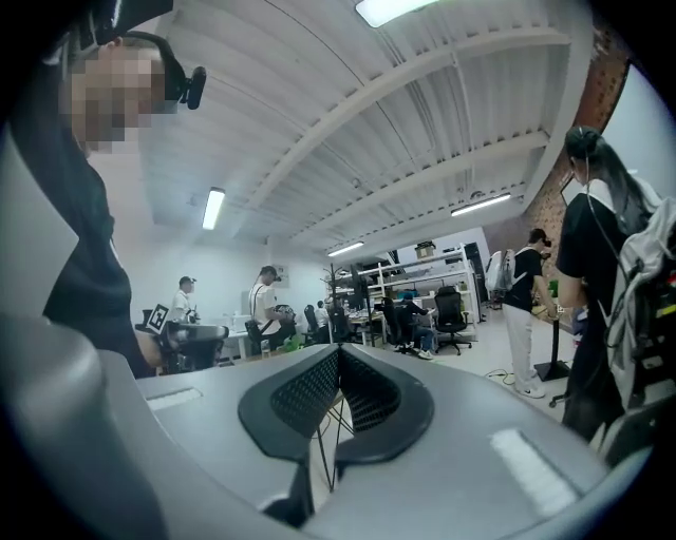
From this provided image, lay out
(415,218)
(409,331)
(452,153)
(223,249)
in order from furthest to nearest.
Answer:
(415,218) > (223,249) > (409,331) > (452,153)

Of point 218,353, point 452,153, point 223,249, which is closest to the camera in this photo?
point 218,353

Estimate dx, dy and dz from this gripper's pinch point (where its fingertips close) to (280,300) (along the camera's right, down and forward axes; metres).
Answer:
(-1.459, 0.755, 3.522)

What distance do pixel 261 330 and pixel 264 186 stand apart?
1909mm

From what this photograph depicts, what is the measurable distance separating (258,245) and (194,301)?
1941 millimetres

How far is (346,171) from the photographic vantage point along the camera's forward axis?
6.787ft

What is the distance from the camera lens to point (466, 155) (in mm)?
1635

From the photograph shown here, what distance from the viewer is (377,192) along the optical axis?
2.542 m

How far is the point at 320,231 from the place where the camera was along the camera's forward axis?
358.6cm

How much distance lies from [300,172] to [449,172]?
210.0 centimetres

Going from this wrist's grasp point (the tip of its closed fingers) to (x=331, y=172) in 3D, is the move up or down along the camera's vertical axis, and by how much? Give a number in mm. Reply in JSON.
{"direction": "up", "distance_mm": 1376}

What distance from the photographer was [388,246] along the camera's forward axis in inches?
173.46

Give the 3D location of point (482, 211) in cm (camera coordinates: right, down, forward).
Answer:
(326.0, -127.7, 291.9)

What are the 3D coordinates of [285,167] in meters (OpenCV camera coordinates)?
(-0.661, -1.166, 1.651)

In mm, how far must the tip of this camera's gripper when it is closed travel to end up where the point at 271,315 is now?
1901

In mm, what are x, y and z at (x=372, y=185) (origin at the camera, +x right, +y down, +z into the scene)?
(488, -1313, 2403)

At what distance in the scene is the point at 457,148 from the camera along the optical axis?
5.185ft

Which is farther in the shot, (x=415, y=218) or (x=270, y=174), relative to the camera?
(x=415, y=218)

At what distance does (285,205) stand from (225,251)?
178.2 centimetres

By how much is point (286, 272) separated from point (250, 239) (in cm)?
121.8

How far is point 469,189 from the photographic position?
243.5 cm

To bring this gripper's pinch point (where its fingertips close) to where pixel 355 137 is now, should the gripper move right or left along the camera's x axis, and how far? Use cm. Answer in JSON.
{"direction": "right", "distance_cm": 15.9}

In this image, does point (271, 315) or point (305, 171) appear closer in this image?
point (271, 315)

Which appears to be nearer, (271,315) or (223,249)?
(271,315)

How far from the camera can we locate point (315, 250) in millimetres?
4944

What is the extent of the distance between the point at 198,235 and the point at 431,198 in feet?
15.892

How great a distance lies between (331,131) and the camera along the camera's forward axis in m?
1.255
